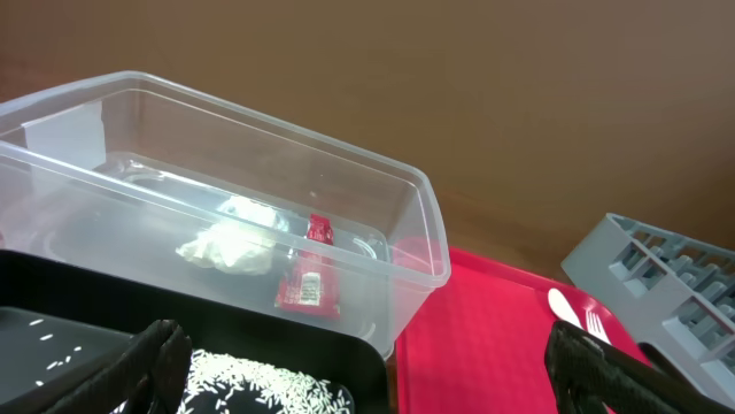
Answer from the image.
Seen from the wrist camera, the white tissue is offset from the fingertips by 3 inches to the left.
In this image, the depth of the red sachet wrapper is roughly 10 inches.
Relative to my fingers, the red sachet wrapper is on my left.
